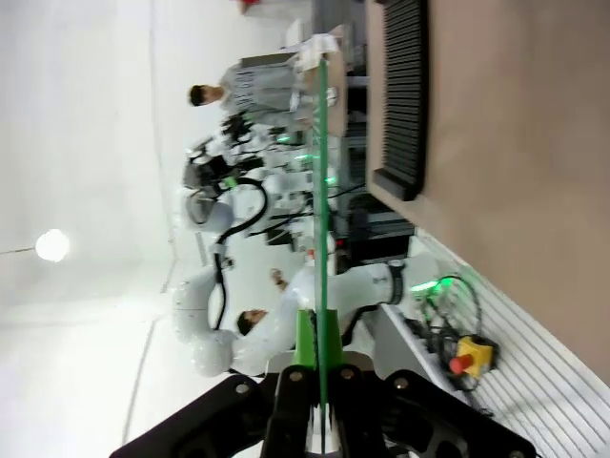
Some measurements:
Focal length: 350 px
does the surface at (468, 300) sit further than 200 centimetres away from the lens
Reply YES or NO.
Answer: NO
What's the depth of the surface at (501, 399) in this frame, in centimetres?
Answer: around 64.1 centimetres
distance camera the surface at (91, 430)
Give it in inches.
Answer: around 86.1 inches
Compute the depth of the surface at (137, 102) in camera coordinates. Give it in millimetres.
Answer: around 3874 millimetres
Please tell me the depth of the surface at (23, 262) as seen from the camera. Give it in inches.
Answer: around 162.9 inches
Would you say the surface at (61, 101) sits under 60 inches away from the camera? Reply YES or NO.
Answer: NO
